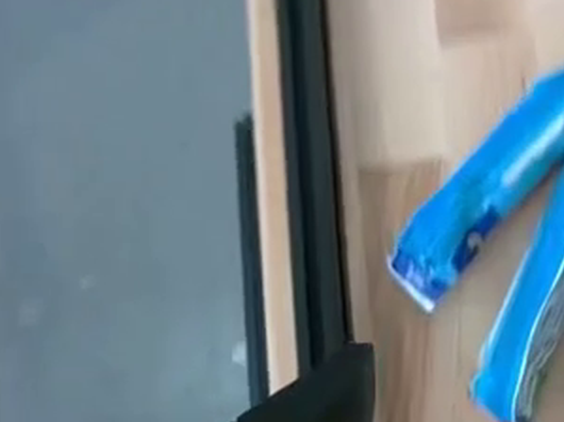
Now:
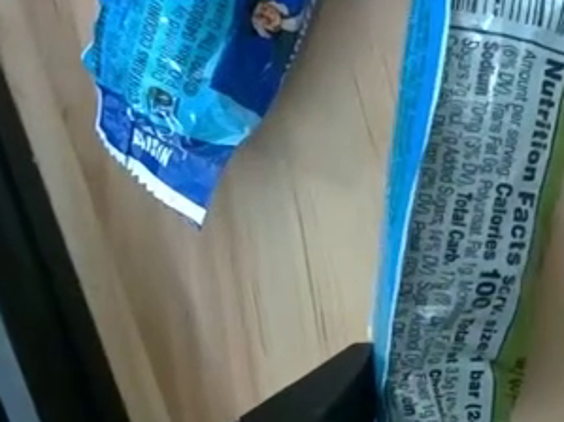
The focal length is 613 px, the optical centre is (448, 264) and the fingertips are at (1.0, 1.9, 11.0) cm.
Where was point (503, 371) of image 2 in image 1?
[540, 375]
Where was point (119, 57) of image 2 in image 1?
[417, 244]
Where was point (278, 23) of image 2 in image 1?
[476, 242]
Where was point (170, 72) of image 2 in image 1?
[437, 253]
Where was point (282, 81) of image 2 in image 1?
[470, 263]
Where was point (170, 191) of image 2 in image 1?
[420, 297]
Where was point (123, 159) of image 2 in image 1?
[401, 280]
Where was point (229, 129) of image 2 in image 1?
[450, 278]
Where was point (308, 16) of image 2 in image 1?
[486, 240]
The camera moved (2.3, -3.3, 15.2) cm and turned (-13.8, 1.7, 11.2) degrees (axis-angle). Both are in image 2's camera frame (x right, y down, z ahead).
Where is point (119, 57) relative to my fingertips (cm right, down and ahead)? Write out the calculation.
Match in image 1: (417, 244)
Lens distortion: small
Without the rotation = (417, 244) rotated by (13.8, -1.7, -11.2) degrees = (379, 101)
Disparity in x = 379 - 119 = 260 px
Pixels from centre = 379 - 448 = -69 px
Depth = (focal length * move right - pixels from centre * move ahead) / disparity = (613 * 2.3 - (-69) * 15.2) / 260 = (1409.9 - (-1048.8)) / 260 = 2458.7 / 260 = 9.5 cm
Right of the camera = (x - centre x) * depth / focal length = (119 - 448) * 9.5 / 613 = -5.1 cm
Down from the camera = (y - centre y) * depth / focal length = (57 - 264) * 9.5 / 613 = -3.2 cm
From the fingertips = (right, down, depth) - fingertips = (-5.1, -3.2, 9.5) - (1.0, 1.9, 11.0) = (-6.1, -5.1, -1.5) cm
Would the fingertips close on that exact spot? no
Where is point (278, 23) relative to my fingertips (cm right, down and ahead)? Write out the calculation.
Match in image 1: (476, 242)
Lens distortion: small
Without the rotation = (476, 242) rotated by (13.8, -1.7, -11.2) degrees = (439, 87)
Disparity in x = 439 - 278 = 161 px
Pixels from centre = 439 - 448 = -9 px
Depth = (focal length * move right - pixels from centre * move ahead) / disparity = (613 * 2.3 - (-9) * 15.2) / 161 = (1409.9 - (-136.8)) / 161 = 1546.7 / 161 = 9.6 cm
Right of the camera = (x - centre x) * depth / focal length = (278 - 448) * 9.6 / 613 = -2.7 cm
Down from the camera = (y - centre y) * depth / focal length = (23 - 264) * 9.6 / 613 = -3.8 cm
From the fingertips = (right, down, depth) - fingertips = (-2.7, -3.8, 9.6) - (1.0, 1.9, 11.0) = (-3.7, -5.7, -1.4) cm
Would the fingertips close on that exact spot? no
